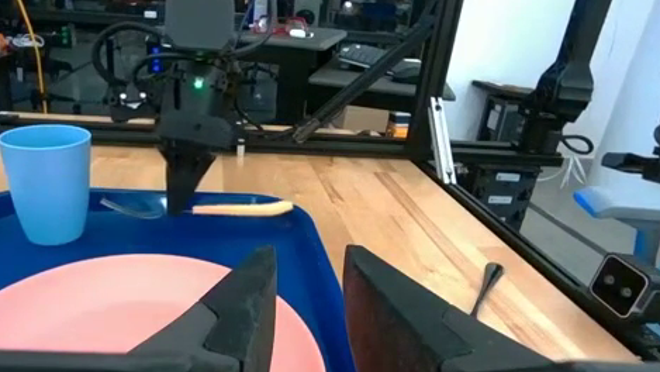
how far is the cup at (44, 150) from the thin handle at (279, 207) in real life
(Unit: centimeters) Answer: 23.7 centimeters
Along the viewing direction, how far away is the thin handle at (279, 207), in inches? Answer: 19.5 inches
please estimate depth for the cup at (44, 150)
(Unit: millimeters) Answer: 398 millimeters
